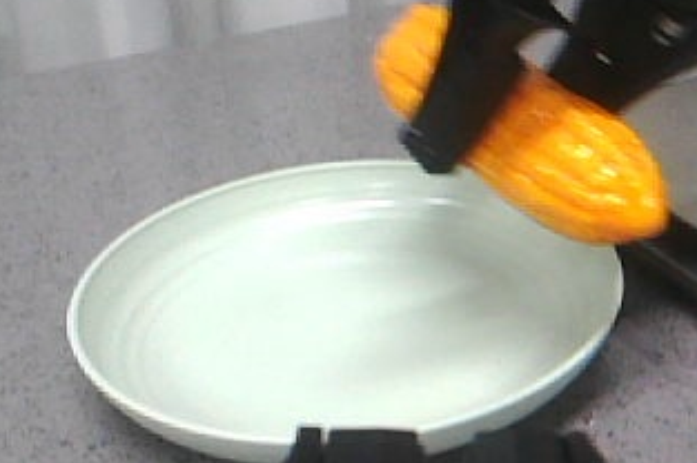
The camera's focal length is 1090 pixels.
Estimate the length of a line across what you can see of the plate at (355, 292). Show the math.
True size ≈ 19.0 cm
Edges: (67, 331), (620, 288)
Apparent size = √((620 - 67)² + (331 - 288)²) = 555 px
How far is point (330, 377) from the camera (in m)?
0.382
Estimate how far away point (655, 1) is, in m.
0.325
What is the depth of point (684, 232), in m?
0.406
